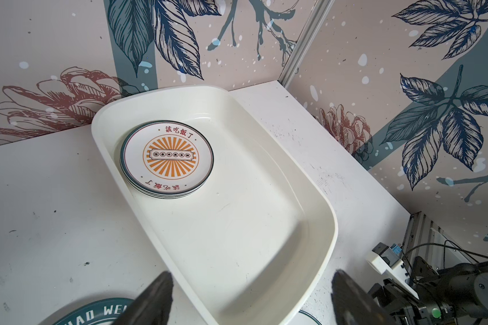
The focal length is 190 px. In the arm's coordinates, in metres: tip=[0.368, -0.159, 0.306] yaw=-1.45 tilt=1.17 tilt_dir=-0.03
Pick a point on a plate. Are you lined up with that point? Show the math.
Plate: pixel (167, 158)
Spot straight below the gripper: (187, 320)
Gap right in the image ~ -0.096 m
Gap up in the image ~ 0.261 m
Image right, in the arm's axes = (cos(yaw), sin(yaw)) = (cos(-1.45), sin(-1.45)) = (0.121, -0.993)
Image up, in the arm's axes = (-sin(yaw), cos(yaw)) = (0.993, 0.121)
Move = gap right * image right + gap up * image up = -0.096 * (0.121, -0.993) + 0.261 * (0.993, 0.121) = (0.248, 0.127) m
New position = tip + move = (0.368, -0.159) + (0.248, 0.127) = (0.616, -0.032) m
Length of the move = sqrt(0.248**2 + 0.127**2) = 0.279 m
Lined up (within 0.02 m)? 0.279 >= 0.02, so no
